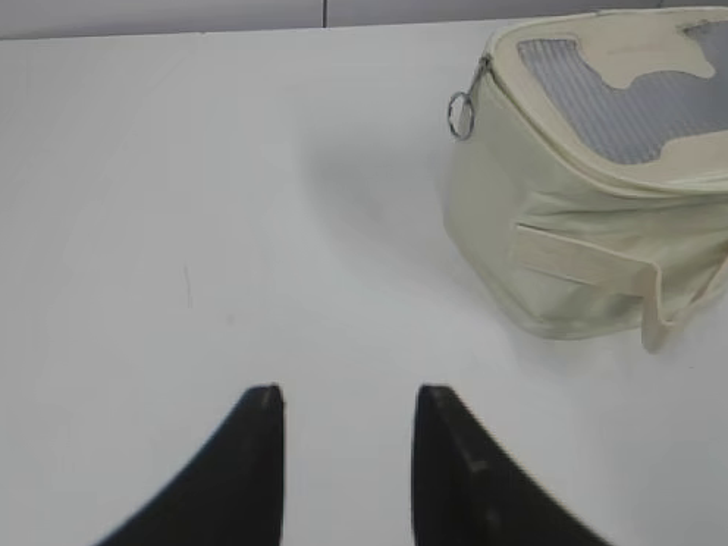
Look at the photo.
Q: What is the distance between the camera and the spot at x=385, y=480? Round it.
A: The range from the camera to the spot at x=385, y=480 is 38 centimeters.
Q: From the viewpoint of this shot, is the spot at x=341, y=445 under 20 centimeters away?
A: nope
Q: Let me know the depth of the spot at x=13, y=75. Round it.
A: The spot at x=13, y=75 has a depth from the camera of 60 centimeters.
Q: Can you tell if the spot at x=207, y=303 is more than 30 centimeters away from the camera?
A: yep
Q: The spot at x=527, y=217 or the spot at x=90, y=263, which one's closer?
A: Between the spot at x=90, y=263 and the spot at x=527, y=217, the lens is nearest to the spot at x=527, y=217.
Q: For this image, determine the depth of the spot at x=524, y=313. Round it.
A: The image puts the spot at x=524, y=313 at a depth of 44 centimeters.
